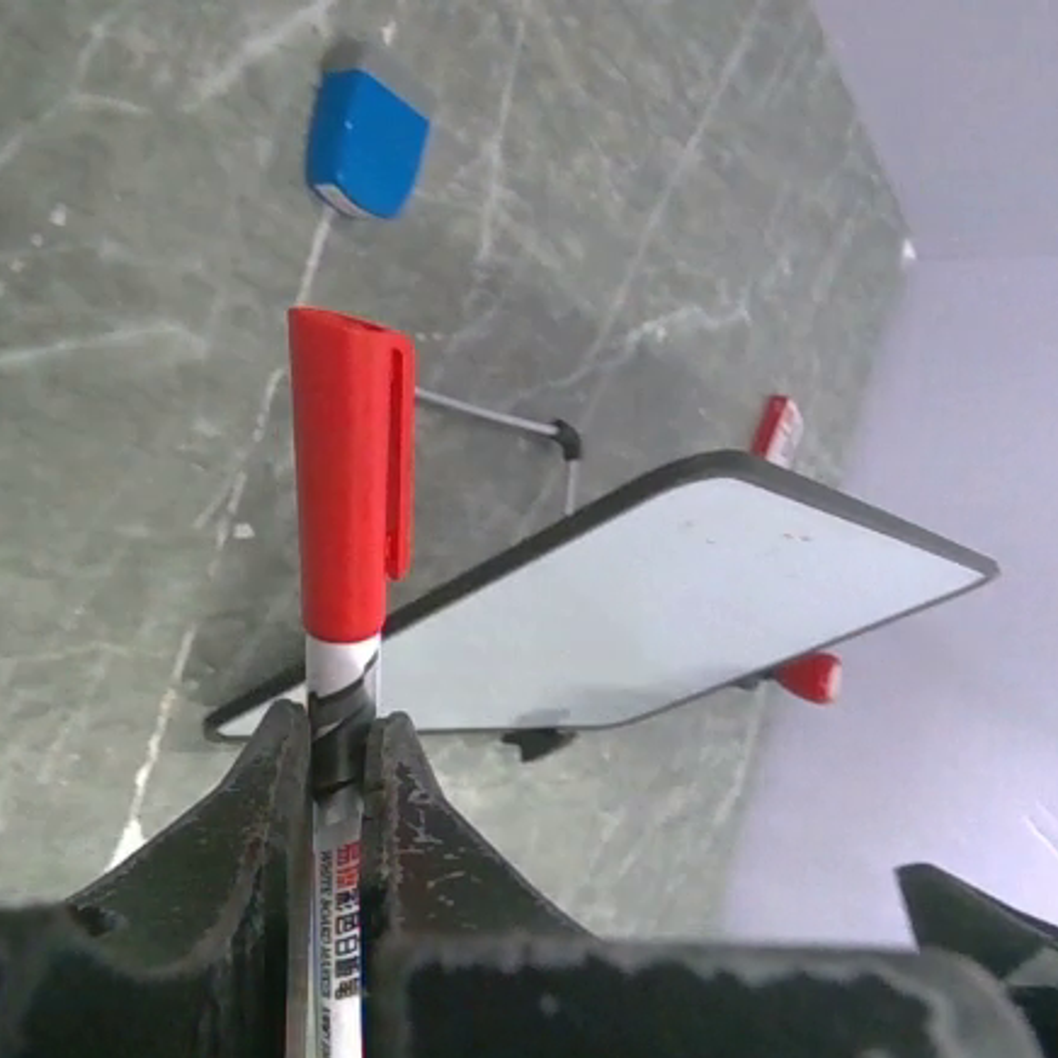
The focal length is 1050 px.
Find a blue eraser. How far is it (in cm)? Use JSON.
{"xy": [370, 122], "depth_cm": 37.8}
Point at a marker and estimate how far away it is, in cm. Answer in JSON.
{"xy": [348, 357], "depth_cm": 11.8}
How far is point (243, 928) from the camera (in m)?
0.07
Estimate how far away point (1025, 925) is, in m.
0.37
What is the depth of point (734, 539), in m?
0.31
